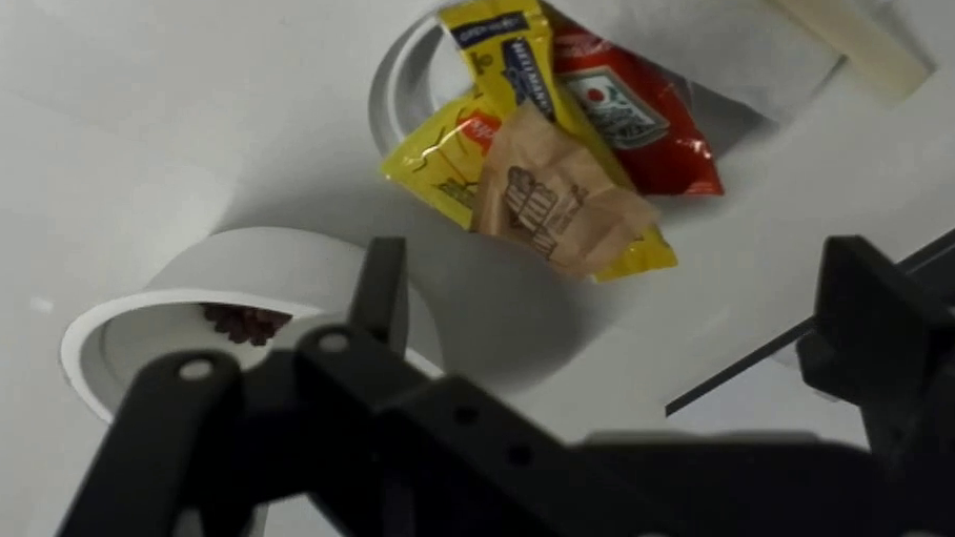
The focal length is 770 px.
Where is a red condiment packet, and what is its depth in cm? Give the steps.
Pixel: (624, 91)
Opposite edges: (600, 133), (671, 83)
Size in pixels = sqrt((671 - 600)^2 + (133 - 83)^2) = 87 px
True size: about 2.5 cm
Distance from the camera = focal length * true size / size in pixels = 770 * 2.5 / 87 = 22.1 cm
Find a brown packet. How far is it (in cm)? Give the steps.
Pixel: (549, 204)
Opposite edges: (487, 154), (615, 258)
Size in pixels = sqrt((615 - 487)^2 + (258 - 154)^2) = 165 px
True size: about 4.8 cm
Distance from the camera = focal length * true size / size in pixels = 770 * 4.8 / 165 = 22.4 cm
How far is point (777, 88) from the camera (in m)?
0.21
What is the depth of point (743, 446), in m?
0.10
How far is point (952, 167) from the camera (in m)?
0.23
